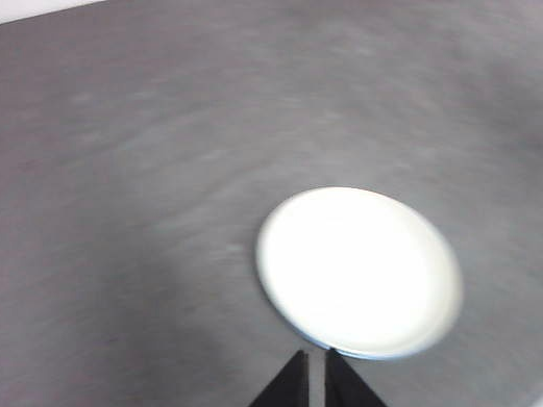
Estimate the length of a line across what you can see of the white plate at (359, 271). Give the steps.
Physical span ≈ 23.0 cm
Opposite edges: (257, 238), (458, 309)
Span in pixels = √((458 - 257)² + (309 - 238)²) = 213 px
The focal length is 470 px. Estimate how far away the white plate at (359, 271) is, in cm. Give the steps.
Distance from the camera = focal length × physical span / span in pixels = 470 × 23.0 / 213 = 50.8 cm
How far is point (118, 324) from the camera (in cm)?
45.1
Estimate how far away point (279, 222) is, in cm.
52.2
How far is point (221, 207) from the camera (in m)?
0.539
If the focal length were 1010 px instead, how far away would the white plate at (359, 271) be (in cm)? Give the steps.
Distance from the camera = focal length × physical span / span in pixels = 1010 × 23.0 / 213 = 109.1 cm
